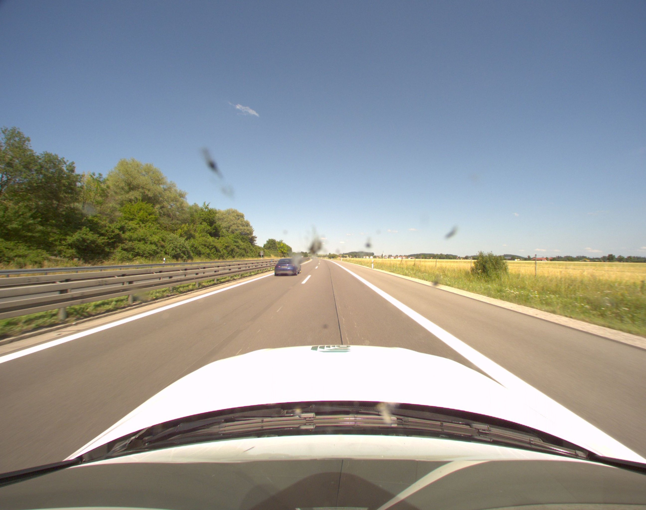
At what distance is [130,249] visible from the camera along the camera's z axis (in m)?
30.7

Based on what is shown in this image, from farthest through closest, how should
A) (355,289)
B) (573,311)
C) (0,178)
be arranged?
(0,178) → (355,289) → (573,311)

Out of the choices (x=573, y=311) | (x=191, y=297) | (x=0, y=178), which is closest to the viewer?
(x=573, y=311)

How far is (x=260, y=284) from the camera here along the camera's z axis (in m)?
13.8

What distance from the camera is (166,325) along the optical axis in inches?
220

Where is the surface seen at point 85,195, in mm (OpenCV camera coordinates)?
(-29038, -6881, 29019)

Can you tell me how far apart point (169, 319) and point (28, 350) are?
228 cm

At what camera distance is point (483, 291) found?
10112mm

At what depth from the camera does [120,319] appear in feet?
19.9

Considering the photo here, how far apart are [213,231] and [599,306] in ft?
207

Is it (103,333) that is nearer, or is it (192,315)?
(103,333)

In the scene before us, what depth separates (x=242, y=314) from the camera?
6.44m

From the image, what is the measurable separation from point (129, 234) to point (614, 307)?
43470 millimetres

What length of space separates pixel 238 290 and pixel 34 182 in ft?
76.2

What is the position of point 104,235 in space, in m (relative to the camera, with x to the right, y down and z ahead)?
(-25.53, -2.03, 27.61)

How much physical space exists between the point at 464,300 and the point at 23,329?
11.2 m

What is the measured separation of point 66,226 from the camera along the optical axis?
83.0 ft

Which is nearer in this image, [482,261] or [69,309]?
[69,309]

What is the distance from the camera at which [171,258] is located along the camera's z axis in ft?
126

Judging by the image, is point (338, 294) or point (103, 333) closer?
point (103, 333)

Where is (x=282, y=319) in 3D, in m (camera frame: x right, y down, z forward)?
(-1.09, 1.58, 5.92)

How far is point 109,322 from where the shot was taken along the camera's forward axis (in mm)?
5948

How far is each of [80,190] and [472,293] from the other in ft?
114
